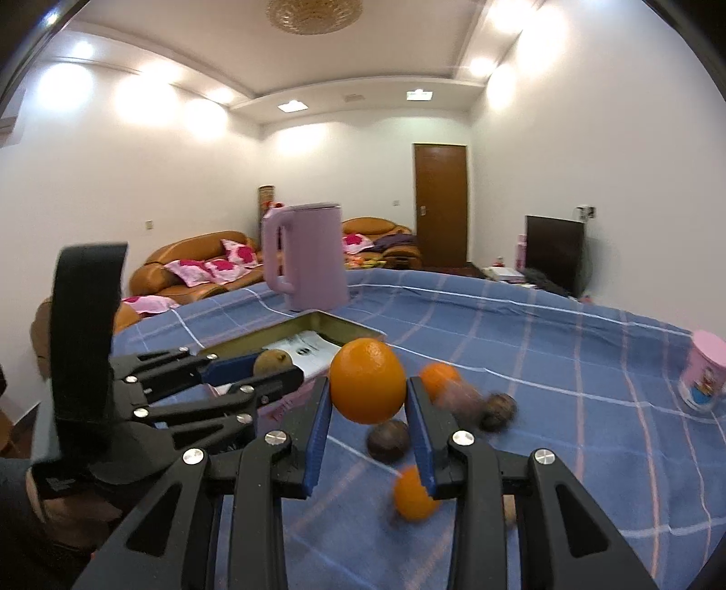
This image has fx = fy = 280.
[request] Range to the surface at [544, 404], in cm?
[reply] around 24.9 cm
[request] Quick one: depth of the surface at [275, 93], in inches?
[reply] around 114.9 in
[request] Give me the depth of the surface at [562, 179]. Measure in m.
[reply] around 1.462 m
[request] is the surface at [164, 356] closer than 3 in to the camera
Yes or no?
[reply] no
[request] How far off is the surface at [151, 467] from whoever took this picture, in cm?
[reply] around 6.7 cm
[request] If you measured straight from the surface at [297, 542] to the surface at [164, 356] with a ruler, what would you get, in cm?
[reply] around 15.6 cm
